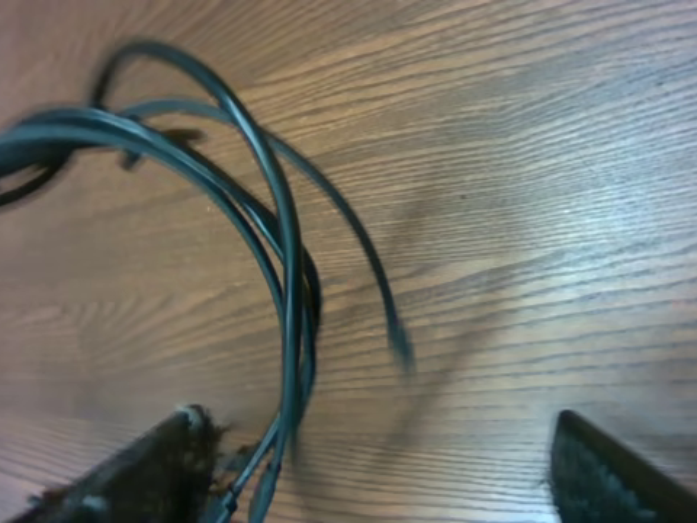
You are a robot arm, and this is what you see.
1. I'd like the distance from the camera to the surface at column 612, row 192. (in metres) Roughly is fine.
It's about 0.24m away.
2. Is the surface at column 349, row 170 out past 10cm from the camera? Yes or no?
Yes
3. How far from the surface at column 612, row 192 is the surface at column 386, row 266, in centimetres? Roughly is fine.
Best guess: 15cm.
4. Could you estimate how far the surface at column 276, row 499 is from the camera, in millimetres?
The depth is 376mm.
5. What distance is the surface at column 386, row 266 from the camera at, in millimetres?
321mm or so.
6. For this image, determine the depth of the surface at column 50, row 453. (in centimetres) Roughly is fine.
It's roughly 56cm from the lens.
